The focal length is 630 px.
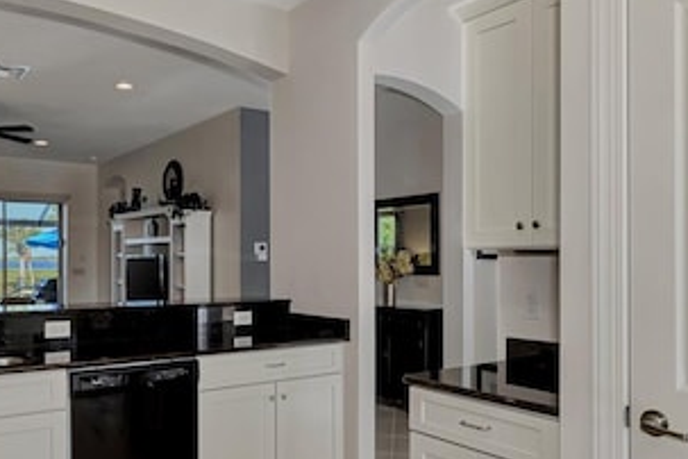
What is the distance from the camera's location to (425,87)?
183 inches

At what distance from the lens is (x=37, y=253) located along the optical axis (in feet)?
31.7

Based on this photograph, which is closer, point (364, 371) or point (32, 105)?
point (364, 371)

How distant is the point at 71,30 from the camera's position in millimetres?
4310

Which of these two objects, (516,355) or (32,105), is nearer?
(516,355)

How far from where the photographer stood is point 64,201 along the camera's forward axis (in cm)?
975

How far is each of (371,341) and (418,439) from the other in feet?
4.46

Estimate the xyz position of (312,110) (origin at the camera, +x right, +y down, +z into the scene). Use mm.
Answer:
(-216, -743, 4007)

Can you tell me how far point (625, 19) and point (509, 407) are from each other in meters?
1.19

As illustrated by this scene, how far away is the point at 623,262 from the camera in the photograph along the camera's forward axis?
176 centimetres

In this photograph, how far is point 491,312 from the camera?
544cm

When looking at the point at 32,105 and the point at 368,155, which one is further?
the point at 32,105

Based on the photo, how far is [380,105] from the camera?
647cm

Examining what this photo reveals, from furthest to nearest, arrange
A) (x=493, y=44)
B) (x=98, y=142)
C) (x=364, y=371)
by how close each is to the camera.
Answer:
(x=98, y=142), (x=364, y=371), (x=493, y=44)

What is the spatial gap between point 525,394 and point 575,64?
1044 millimetres

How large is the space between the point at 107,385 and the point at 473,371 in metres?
1.63

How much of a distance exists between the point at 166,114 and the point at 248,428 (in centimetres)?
440

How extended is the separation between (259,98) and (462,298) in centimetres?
277

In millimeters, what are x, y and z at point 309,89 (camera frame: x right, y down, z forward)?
(-232, -875, 4024)

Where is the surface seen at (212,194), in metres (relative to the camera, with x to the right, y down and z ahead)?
(-1.49, -0.38, 6.94)

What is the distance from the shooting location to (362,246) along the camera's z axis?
3.67 m

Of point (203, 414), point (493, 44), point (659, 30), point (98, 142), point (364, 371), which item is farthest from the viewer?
point (98, 142)

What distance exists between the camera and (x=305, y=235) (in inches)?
159
